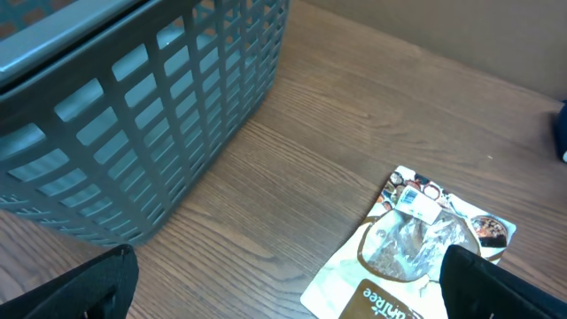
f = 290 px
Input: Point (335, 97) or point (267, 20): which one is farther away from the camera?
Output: Point (335, 97)
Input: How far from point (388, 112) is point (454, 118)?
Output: 11.7 cm
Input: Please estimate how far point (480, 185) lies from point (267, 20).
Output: 38.0 cm
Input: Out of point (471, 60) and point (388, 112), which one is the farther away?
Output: Point (471, 60)
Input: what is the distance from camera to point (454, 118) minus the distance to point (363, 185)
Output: 9.0 cm
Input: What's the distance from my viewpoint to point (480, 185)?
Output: 42.4 cm
